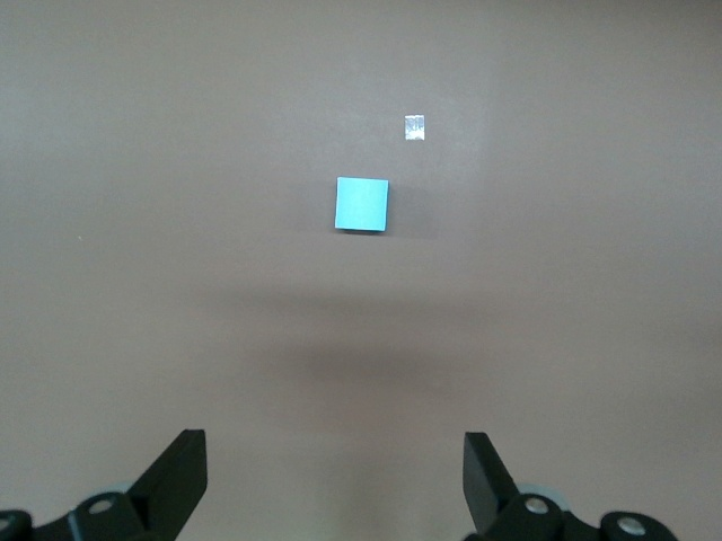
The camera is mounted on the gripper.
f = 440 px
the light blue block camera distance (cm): 53
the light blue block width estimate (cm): 6
